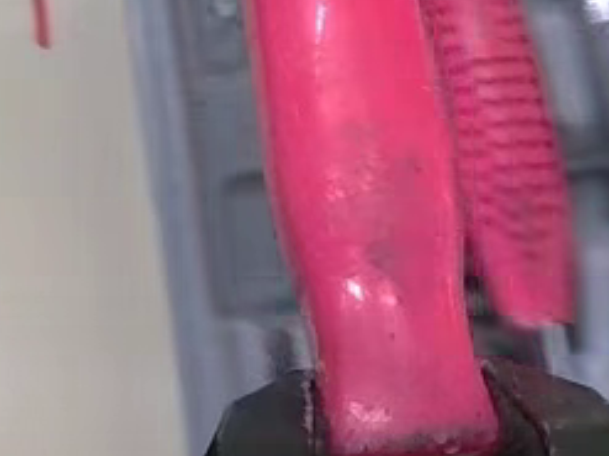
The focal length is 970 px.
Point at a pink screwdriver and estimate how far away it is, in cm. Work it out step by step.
Location: (353, 94)
Opposite edges: (316, 359), (467, 335)
Apparent size = sqrt((467 - 316)^2 + (359 - 335)^2) = 153 px
True size ≈ 1.5 cm
Distance = focal length * true size / apparent size = 970 * 1.5 / 153 = 9.5 cm
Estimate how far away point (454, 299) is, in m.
0.095
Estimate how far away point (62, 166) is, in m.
0.205
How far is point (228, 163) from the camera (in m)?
0.201
